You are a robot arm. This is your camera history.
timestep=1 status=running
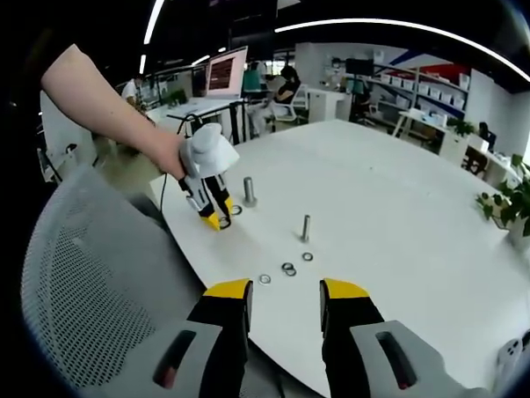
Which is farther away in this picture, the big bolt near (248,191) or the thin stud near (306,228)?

the big bolt

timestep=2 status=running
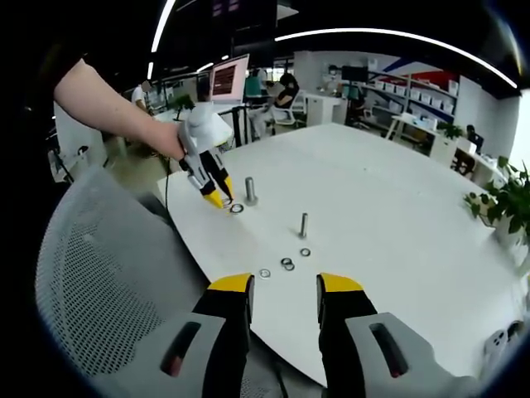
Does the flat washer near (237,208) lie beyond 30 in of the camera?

no

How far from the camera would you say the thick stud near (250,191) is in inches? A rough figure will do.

16 in

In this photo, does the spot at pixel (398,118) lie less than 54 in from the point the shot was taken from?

no

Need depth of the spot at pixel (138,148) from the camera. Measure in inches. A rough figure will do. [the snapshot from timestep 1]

10 in

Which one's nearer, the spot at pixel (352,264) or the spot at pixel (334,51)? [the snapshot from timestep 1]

the spot at pixel (352,264)

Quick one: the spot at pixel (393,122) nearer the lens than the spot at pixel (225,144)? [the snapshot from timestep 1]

no

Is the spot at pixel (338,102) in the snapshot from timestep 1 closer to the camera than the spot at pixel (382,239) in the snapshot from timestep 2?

no

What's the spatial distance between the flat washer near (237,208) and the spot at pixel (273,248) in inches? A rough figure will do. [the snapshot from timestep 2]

6 in

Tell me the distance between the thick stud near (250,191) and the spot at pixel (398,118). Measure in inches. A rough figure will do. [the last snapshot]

119 in

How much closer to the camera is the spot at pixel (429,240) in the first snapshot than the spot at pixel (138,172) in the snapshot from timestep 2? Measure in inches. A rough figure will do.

81 in

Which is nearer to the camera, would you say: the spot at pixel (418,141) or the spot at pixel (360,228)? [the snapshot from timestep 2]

the spot at pixel (360,228)

